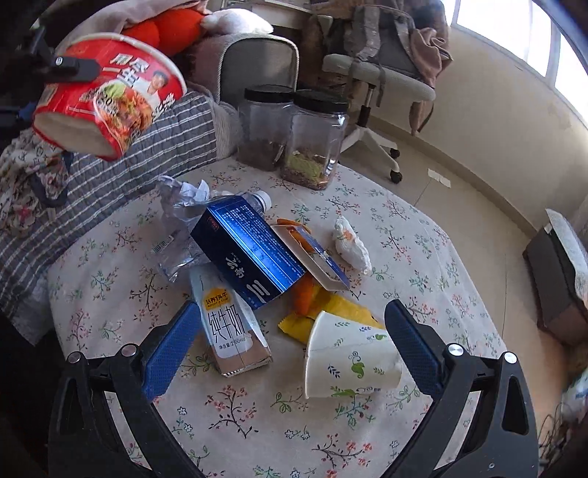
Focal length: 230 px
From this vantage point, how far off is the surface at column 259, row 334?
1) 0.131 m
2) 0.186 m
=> 2) 0.186 m
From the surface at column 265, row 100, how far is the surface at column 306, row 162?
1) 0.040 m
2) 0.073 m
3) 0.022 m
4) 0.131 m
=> 4) 0.131 m
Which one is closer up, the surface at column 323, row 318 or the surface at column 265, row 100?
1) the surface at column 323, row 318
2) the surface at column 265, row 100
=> 1) the surface at column 323, row 318
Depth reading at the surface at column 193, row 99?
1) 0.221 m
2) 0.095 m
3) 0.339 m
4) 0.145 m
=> 3) 0.339 m
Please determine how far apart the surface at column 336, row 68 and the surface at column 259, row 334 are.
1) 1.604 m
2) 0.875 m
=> 2) 0.875 m
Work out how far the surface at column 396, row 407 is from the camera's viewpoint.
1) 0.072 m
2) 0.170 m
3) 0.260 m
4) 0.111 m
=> 2) 0.170 m
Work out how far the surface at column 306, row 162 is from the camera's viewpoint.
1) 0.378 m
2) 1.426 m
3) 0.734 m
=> 1) 0.378 m
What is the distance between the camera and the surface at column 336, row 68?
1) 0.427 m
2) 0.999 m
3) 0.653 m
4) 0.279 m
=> 3) 0.653 m
